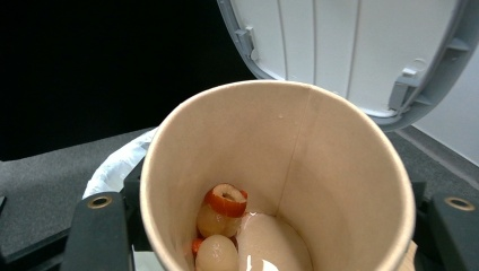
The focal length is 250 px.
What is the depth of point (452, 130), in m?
1.27
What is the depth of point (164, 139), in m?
0.08
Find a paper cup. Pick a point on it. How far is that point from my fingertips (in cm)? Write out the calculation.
Where the fingertips would meet: at (258, 149), depth ≈ 11.2 cm
Paper cup: at (271, 181), depth ≈ 14.6 cm
Forward = object depth - fingertip depth = 14.6 - 11.2 = 3.4 cm
Right of the fingertips ≈ 1.1 cm
Down from the fingertips ≈ 2.1 cm
Distance = sqrt(forward^2 + right^2 + down^2) = sqrt(3.4^2 + 1.1^2 + 2.1^2) = 4.1 cm
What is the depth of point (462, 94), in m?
1.18
